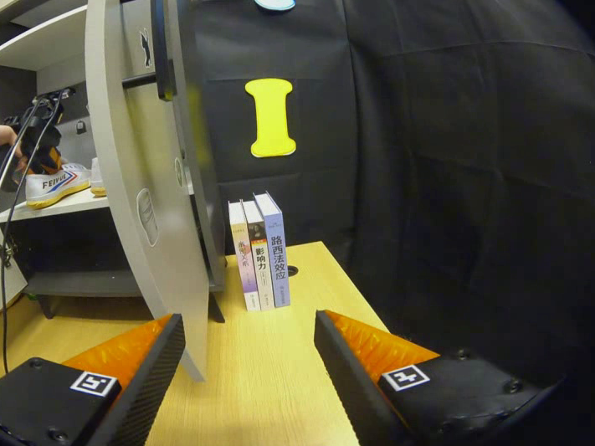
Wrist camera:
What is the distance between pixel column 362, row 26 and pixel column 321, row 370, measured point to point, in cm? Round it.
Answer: About 114 cm.
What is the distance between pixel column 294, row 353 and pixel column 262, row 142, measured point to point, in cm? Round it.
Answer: About 69 cm.
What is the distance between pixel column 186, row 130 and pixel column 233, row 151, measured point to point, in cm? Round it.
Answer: About 45 cm.
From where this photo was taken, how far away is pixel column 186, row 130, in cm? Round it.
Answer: About 34 cm.
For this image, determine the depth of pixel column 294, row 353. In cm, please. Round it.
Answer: About 45 cm.
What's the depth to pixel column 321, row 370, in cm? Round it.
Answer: About 40 cm.
